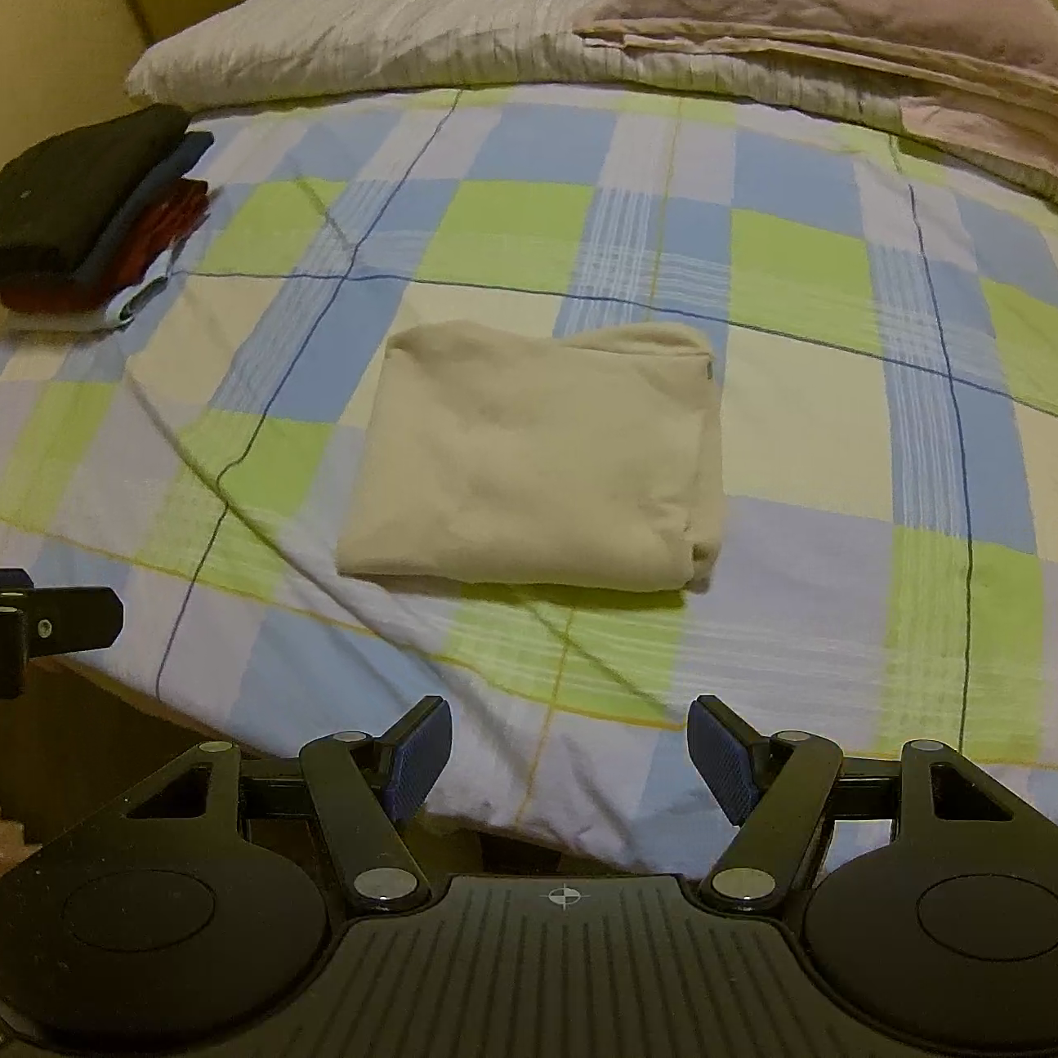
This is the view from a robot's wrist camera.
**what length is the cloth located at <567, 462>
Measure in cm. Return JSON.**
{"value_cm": 24.3}

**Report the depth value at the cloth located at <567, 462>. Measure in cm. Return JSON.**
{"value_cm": 37.8}

